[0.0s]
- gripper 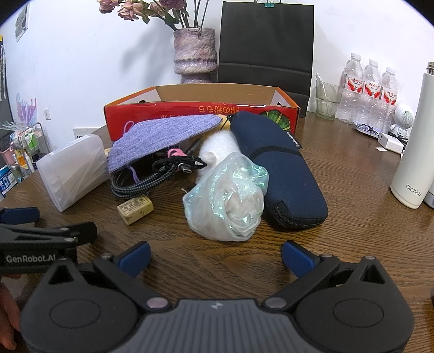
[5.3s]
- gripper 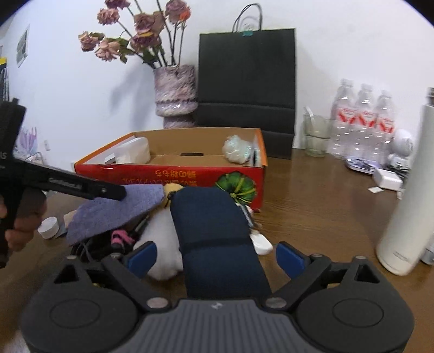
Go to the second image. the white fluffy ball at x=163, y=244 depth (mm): 173
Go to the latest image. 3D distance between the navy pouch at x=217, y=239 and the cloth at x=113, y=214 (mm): 122
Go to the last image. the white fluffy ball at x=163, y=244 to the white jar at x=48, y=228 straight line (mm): 223
